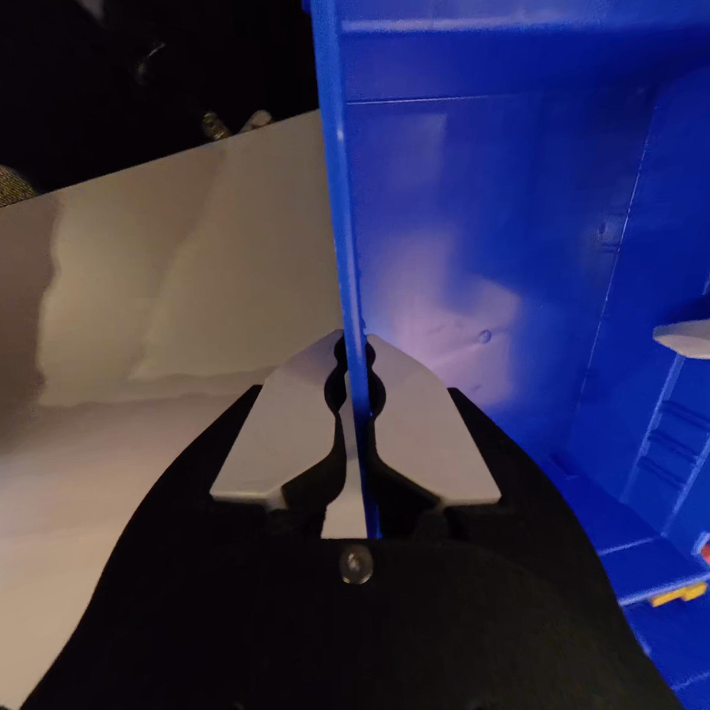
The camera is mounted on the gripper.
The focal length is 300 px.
point (369, 247) depth = 0.164 m
point (567, 347) vs the table @ (154, 307) farther = point (567, 347)
the table @ (154, 307)–point (385, 328) distance = 0.132 m
point-to-point distance the blue box @ (499, 192)–point (567, 347) = 0.123 m
